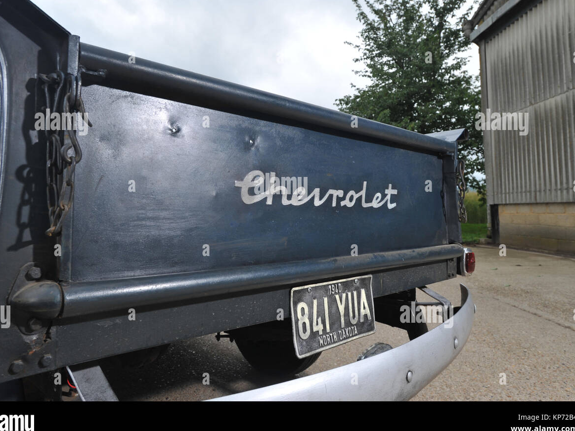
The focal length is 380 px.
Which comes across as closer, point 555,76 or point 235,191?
point 235,191

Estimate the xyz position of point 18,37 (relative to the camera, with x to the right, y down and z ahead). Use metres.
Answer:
(-0.76, -0.50, 1.06)

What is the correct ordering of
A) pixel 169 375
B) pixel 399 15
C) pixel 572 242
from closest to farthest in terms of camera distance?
1. pixel 169 375
2. pixel 572 242
3. pixel 399 15

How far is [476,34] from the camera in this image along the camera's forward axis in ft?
33.4

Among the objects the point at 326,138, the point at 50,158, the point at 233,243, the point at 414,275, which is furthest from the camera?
the point at 414,275

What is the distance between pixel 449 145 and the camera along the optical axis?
248 cm

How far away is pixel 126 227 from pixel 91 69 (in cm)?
50

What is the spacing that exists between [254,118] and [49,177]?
80cm

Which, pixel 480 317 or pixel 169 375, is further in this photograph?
pixel 480 317

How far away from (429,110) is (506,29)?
5.44 m

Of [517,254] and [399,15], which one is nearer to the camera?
[517,254]

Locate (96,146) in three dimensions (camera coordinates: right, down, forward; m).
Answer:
(-0.60, -0.22, 1.18)

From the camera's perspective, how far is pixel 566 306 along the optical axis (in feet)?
14.3

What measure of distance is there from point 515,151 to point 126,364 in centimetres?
995

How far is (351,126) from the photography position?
1884 mm

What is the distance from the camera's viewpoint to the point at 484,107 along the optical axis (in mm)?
10380

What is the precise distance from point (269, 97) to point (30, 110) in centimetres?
86

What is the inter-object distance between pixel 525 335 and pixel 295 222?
295cm

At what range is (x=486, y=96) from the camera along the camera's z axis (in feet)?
33.7

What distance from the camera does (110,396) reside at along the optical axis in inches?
45.1

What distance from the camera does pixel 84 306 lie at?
1.09 metres

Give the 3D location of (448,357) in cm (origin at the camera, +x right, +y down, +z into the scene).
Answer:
(77, 68, 185)

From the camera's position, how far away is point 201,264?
1.40 m
